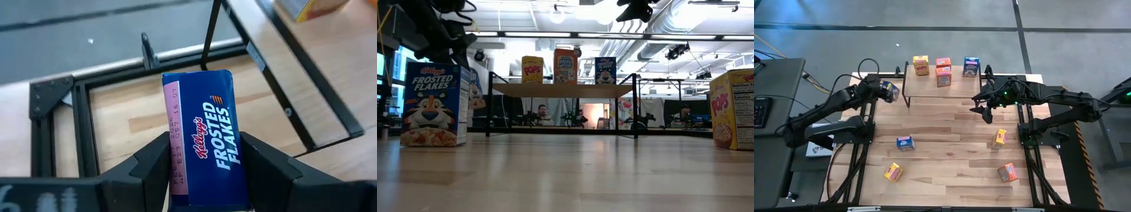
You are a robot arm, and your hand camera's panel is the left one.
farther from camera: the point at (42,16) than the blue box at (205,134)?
Yep
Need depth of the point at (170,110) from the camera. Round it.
10 cm
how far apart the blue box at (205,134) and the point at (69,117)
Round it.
27 cm
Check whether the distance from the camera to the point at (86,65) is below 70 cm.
Nope
